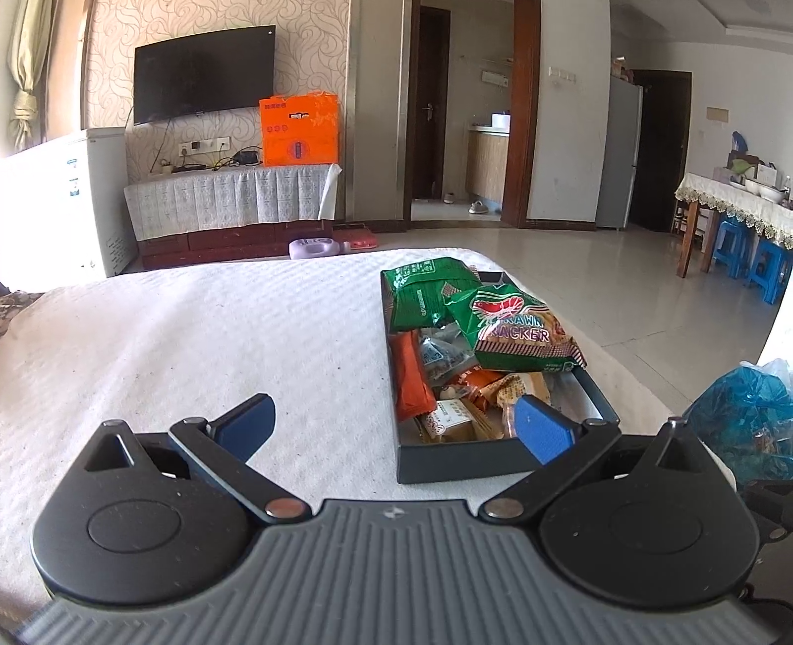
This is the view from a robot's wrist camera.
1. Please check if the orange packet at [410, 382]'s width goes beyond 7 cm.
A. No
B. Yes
A
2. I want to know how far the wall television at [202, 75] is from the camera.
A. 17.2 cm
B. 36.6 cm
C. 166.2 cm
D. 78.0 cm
C
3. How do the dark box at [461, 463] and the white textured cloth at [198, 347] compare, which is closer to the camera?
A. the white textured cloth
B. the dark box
B
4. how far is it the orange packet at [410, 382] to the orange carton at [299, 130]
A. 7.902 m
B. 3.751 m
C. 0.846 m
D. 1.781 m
D
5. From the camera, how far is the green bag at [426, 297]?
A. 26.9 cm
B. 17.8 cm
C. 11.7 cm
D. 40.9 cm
D
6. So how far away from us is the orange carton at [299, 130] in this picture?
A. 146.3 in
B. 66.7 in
B
